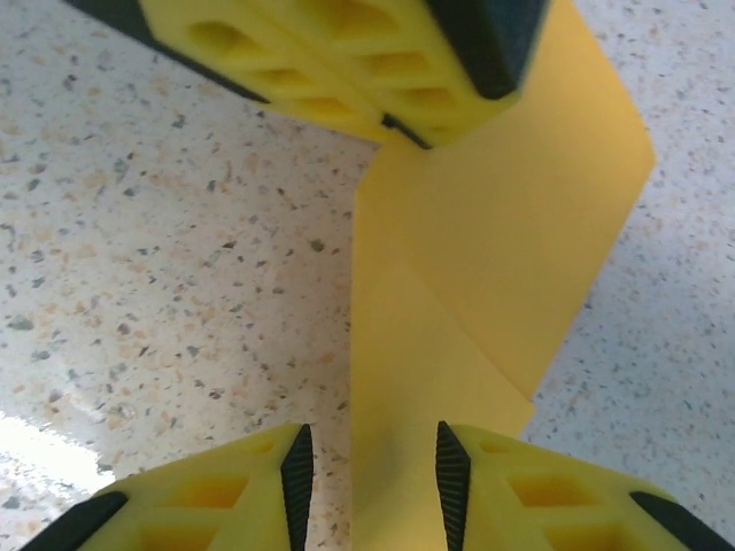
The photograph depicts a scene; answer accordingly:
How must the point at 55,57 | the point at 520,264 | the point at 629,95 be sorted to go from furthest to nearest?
the point at 629,95
the point at 520,264
the point at 55,57

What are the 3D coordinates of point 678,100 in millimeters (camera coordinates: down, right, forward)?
(-70, 120, 172)

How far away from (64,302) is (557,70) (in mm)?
159

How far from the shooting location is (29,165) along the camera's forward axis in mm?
100

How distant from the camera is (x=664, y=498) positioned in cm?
6.1

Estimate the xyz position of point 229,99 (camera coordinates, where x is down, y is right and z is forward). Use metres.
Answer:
(-0.047, -0.036, 0.115)

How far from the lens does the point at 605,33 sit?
0.16 meters

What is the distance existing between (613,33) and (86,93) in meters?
0.17

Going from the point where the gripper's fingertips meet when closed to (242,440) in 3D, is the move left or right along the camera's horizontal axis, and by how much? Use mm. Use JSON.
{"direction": "left", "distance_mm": 24}

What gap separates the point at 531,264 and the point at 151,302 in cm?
11.1

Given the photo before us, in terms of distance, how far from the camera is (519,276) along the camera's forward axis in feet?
0.46

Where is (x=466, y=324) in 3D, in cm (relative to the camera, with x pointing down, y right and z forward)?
(1.3, 2.8, 13.1)

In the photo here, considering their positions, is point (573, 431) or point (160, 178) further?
point (573, 431)

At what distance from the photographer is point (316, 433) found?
12.3 centimetres

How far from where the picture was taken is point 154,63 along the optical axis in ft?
0.36

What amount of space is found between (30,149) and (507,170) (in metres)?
0.12

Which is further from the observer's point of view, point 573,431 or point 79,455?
point 573,431

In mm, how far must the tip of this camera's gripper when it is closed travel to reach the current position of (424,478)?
41

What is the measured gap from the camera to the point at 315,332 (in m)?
0.12

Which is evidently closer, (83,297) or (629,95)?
(83,297)

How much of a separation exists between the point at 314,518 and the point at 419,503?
3.0cm

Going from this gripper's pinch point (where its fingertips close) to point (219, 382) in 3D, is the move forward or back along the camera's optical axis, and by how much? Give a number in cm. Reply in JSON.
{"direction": "forward", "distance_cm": 2.1}

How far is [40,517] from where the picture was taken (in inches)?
3.98

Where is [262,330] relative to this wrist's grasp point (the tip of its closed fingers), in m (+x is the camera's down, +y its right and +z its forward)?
(-0.022, -0.029, 0.025)

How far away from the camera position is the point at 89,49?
0.10 m

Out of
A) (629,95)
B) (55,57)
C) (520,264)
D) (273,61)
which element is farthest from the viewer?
(629,95)

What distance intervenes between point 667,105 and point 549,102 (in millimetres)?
62
